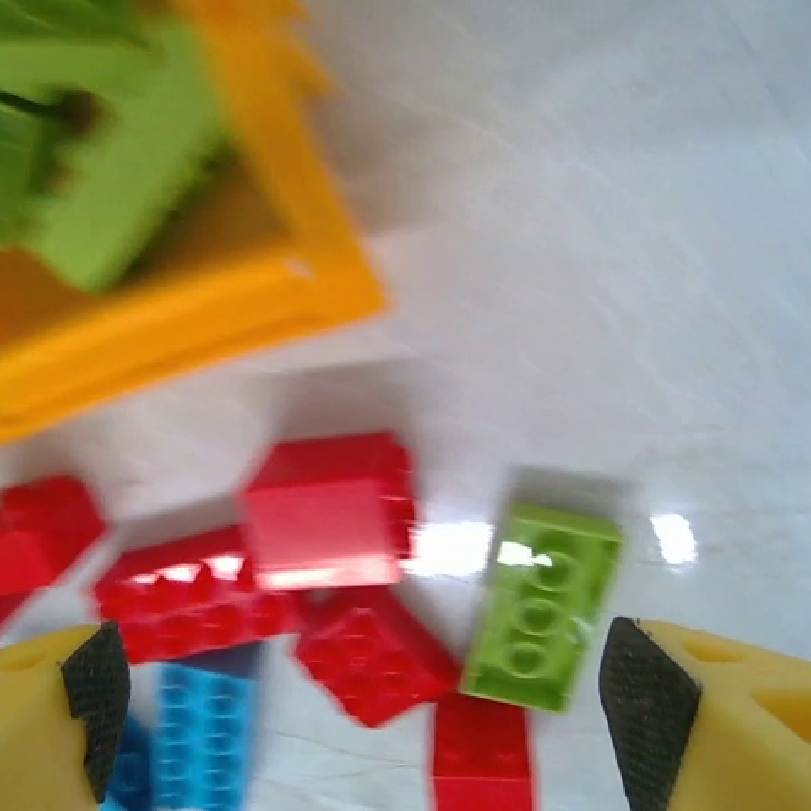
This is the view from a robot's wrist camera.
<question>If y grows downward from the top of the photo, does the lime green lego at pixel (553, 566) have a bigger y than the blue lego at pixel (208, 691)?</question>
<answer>No</answer>
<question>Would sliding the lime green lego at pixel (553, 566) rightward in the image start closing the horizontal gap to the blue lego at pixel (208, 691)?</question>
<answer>No</answer>
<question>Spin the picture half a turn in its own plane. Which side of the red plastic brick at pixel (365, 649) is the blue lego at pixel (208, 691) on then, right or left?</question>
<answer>Right</answer>
